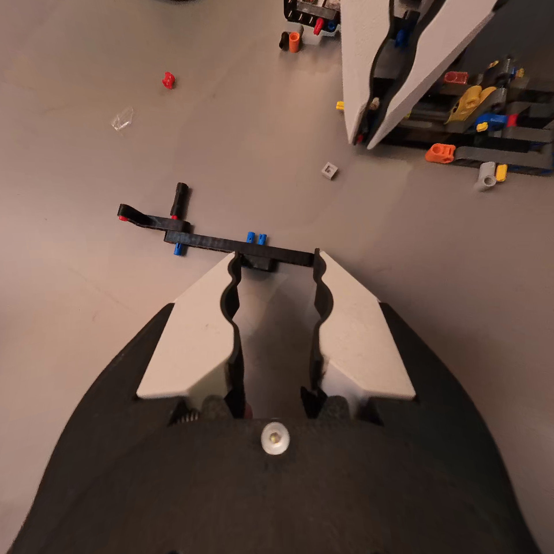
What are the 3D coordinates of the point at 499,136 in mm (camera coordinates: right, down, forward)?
(138, -87, 144)

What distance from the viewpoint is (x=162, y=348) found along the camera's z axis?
0.073 metres

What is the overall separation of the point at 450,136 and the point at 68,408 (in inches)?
12.02

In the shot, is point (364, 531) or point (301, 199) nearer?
point (364, 531)

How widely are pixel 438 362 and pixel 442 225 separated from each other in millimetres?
114

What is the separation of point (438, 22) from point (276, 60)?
0.390ft

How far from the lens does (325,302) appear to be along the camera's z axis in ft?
0.322

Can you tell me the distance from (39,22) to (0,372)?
29.3cm

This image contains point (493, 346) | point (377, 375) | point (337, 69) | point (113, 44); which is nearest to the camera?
point (377, 375)

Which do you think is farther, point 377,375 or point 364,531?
point 377,375

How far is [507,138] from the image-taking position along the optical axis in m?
0.142

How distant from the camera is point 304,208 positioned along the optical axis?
0.159 metres

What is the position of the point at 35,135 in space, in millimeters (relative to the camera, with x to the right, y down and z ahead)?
(-196, -115, 189)

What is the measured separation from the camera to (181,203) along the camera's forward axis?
0.163 m

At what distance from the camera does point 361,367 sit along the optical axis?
6.8cm

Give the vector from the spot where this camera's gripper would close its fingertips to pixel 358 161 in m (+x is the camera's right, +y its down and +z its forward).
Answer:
(0.056, -0.064, 0.008)

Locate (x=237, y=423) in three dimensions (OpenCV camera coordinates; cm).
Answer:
(-0.9, 3.3, 5.2)

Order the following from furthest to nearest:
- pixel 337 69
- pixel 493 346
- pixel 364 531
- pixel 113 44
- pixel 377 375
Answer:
pixel 113 44, pixel 337 69, pixel 493 346, pixel 377 375, pixel 364 531

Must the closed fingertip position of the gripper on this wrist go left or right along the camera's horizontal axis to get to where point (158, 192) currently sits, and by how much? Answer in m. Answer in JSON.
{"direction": "left", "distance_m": 0.087}

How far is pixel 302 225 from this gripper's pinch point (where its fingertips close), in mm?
27

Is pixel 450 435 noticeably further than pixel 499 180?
No

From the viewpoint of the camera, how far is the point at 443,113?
0.151m

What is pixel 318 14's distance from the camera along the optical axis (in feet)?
0.527

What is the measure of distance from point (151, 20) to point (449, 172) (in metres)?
0.262

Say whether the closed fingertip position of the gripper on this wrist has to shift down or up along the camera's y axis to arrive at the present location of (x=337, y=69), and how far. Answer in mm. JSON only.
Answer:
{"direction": "up", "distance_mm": 136}

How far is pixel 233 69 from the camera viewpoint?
179 millimetres

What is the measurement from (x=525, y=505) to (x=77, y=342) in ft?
0.936
